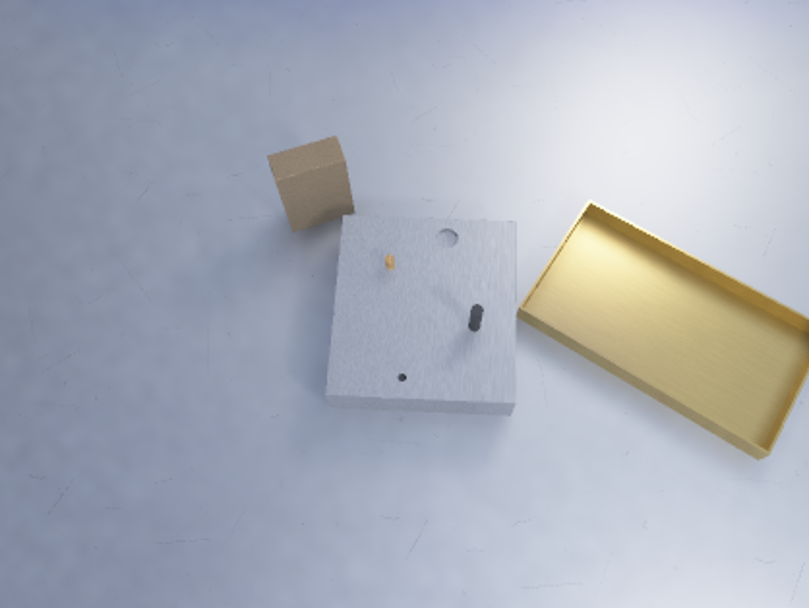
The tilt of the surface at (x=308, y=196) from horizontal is 90 degrees.
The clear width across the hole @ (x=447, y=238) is 2.2 centimetres.
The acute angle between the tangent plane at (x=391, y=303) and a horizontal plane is 0 degrees.
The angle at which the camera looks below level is 68 degrees.
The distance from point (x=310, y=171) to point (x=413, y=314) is 16.8 centimetres.
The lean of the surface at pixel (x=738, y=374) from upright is 90 degrees.
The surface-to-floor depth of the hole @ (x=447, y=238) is 0.6 centimetres.
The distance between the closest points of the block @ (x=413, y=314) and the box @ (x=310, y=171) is 2.3 centimetres.
